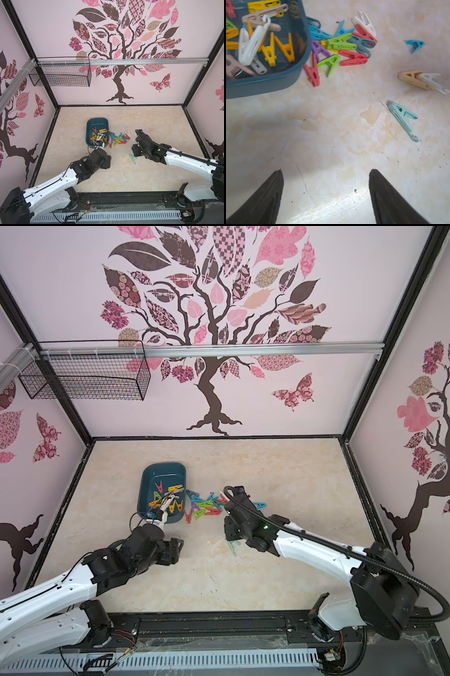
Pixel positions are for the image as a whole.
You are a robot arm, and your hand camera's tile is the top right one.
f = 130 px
How much reach is still needed along the approach axis to get level with the white peg at <432, 83>? No need to be exact.
Answer: Still 8 inches.
Align with the blue peg at <415, 45>: left or right?
Answer: The answer is right.
distance camera the blue peg at <415, 45>
No need to be exact.
Answer: About 12 inches.
How should I move — left/right, up/down — so the gripper aims at the beige peg at <412, 79>? No need to be exact.
Answer: You'd go 7 inches right and 1 inch up.
Robot, how far forward along the gripper's axis is the beige peg at <412, 79> from your fingertips? No need to be exact.
Answer: The beige peg at <412, 79>: 7 inches.
The white peg at <432, 83> is on the left or the right of the end effector?
Answer: Right, that's it.
